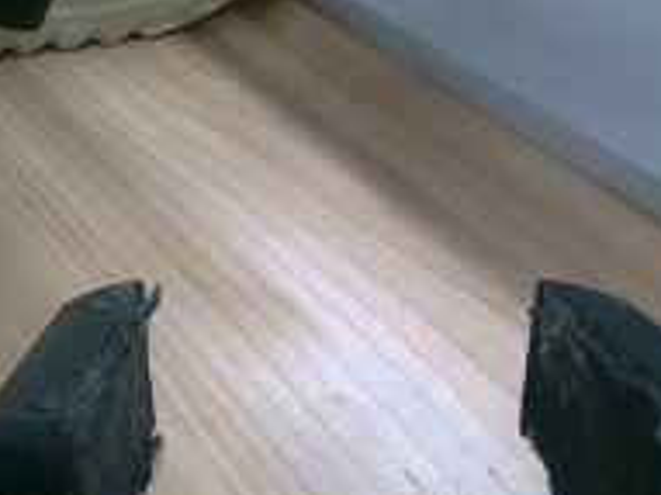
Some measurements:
Q1. How far away does point (389, 129) sit from the point where this was shot? No need to be exact.
A1. 23 centimeters

Q2. Which is nearer to the camera, would you say: point (105, 164) or point (365, 410)?
A2. Point (365, 410)

Q3. What's the camera's distance to point (36, 327)? No need to be exact.
A3. 20 centimeters

Q4. Give me the depth of point (358, 50). No need to be exact.
A4. 25 centimeters

Q5. Camera distance of point (237, 295)? No need to be exact.
A5. 20 centimeters

Q6. Please report the distance between the lens and point (455, 382). No need to be exact.
A6. 18 centimeters

